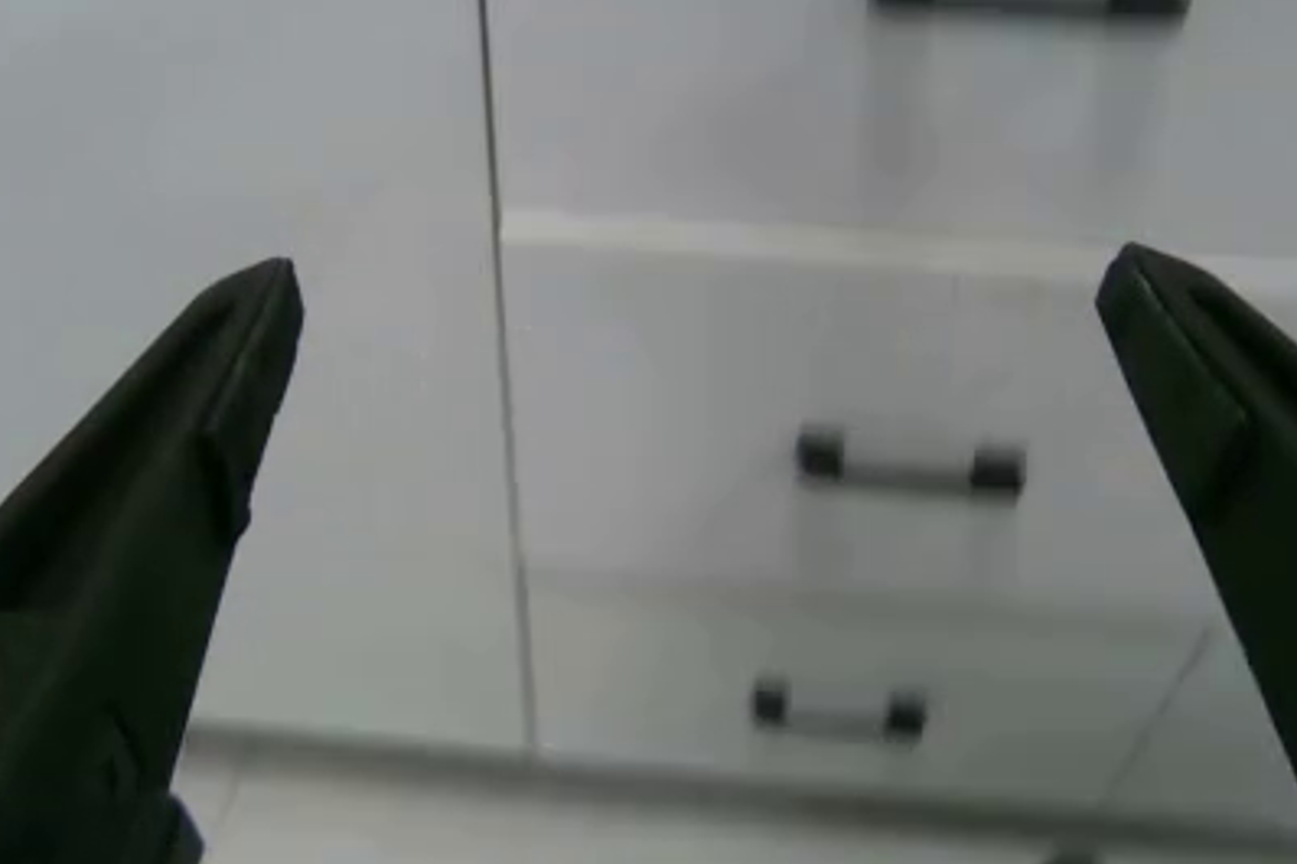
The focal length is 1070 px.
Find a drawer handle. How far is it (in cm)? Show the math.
Location: (995, 474)
Endpoints: (795, 451), (1025, 476)
Apparent size = sqrt((1025 - 795)^2 + (476 - 451)^2) = 231 px
Physical size: about 10.4 cm
Distance from the camera = focal length * physical size / apparent size = 1070 * 10.4 / 231 = 48.2 cm
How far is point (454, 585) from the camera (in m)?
0.576
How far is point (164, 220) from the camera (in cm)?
44.3
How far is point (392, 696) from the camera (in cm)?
65.1
